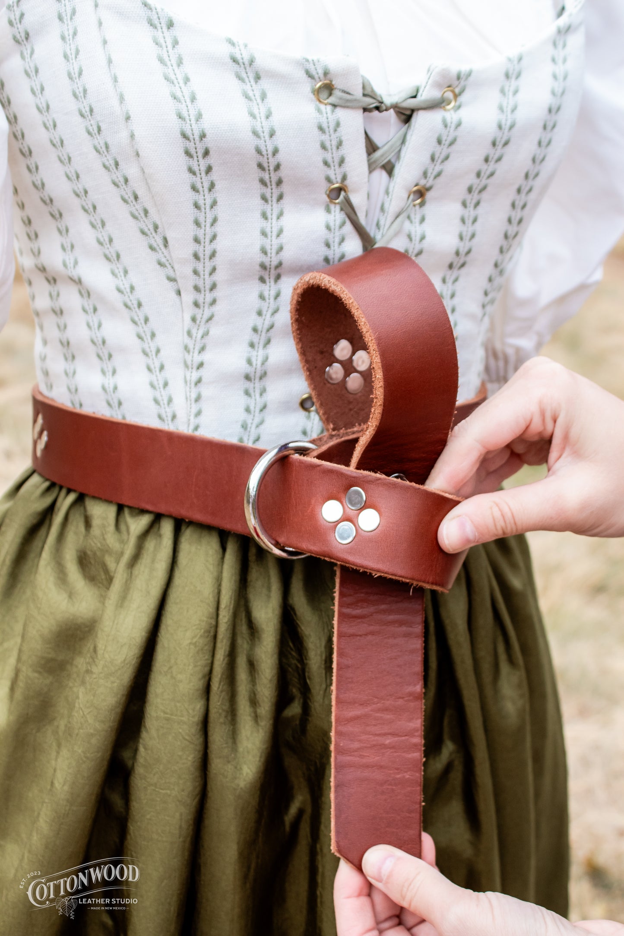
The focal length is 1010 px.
The spot at (247, 428) is how far from the brown leather belt at (299, 514)? Give it in cm.

6 centimeters

Check whether the distance from the camera to the brown leather belt at (299, 514) is below 70 centimeters. Yes or no?

yes

The spot at (72, 638) is how far from the camera? Give it in cm.

45 centimeters

How far does the spot at (336, 126) sit from the spot at (248, 570)? Give it in cm.

20 centimeters

what is distance of the spot at (248, 570) to the camera
Give it in cm.

46 centimeters

In this picture, how far from the camera is the spot at (247, 428)? Give it in cm.

46 centimeters

Report the depth value at the spot at (336, 126). Give it in cm.

42 centimeters

